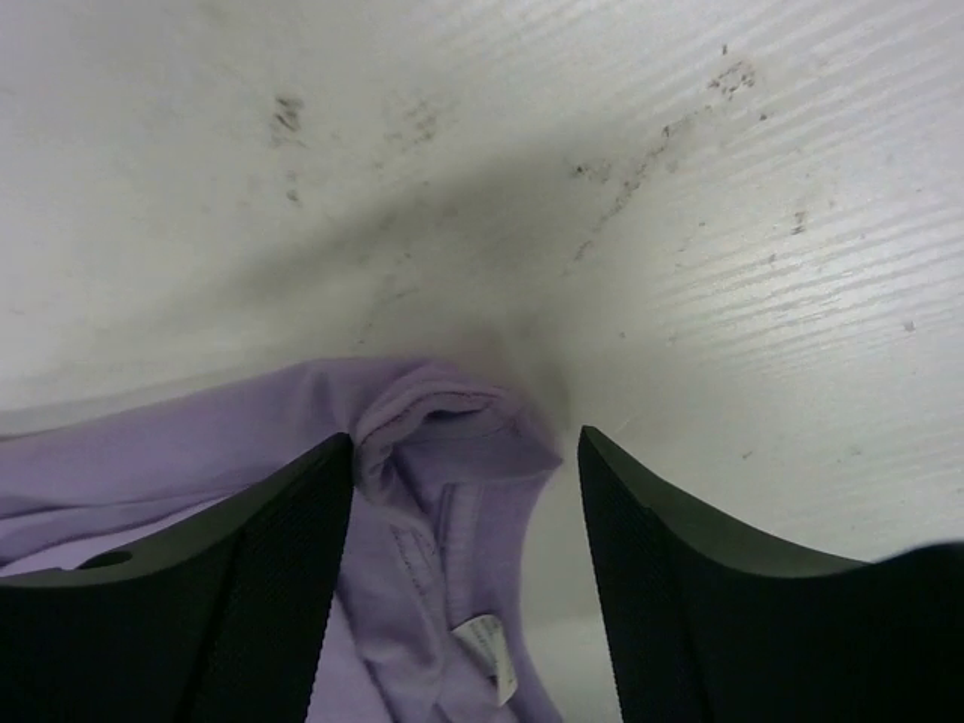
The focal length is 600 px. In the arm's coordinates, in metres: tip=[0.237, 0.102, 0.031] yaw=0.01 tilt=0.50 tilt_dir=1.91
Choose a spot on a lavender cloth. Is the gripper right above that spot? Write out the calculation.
Lavender cloth: pixel (454, 460)
Going straight down, the gripper lands at: (471, 427)
Gap right in the image ≈ -0.006 m
Gap up in the image ≈ -0.012 m
Image right, in the arm's axes = (cos(yaw), sin(yaw)) = (cos(0.01), sin(0.01)) = (1.000, 0.010)
Image up, in the arm's axes = (-sin(yaw), cos(yaw)) = (-0.010, 1.000)
Move = gap right × image right + gap up × image up = -0.006 × (1.000, 0.010) + (-0.012) × (-0.010, 1.000) = (-0.006, -0.012) m
Target = tip + move = (0.237, 0.102) + (-0.006, -0.012) = (0.231, 0.090) m
Length of the move = √((-0.006)² + (-0.012)²) = 0.013 m
Lined up (within 0.02 m)? 0.013 < 0.02, so yes
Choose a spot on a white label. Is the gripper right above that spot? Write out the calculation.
White label: pixel (484, 636)
Going straight down, the gripper lands at: (471, 427)
Gap right in the image ≈ 0.001 m
Gap up in the image ≈ -0.079 m
Image right, in the arm's axes = (cos(yaw), sin(yaw)) = (cos(0.01), sin(0.01)) = (1.000, 0.010)
Image up, in the arm's axes = (-sin(yaw), cos(yaw)) = (-0.010, 1.000)
Move = gap right × image right + gap up × image up = 0.001 × (1.000, 0.010) + (-0.079) × (-0.010, 1.000) = (0.002, -0.079) m
Target = tip + move = (0.237, 0.102) + (0.002, -0.079) = (0.239, 0.023) m
Length of the move = √(0.002² + (-0.079)²) = 0.079 m
Lined up (within 0.02 m)? 0.079 ≥ 0.02, so no
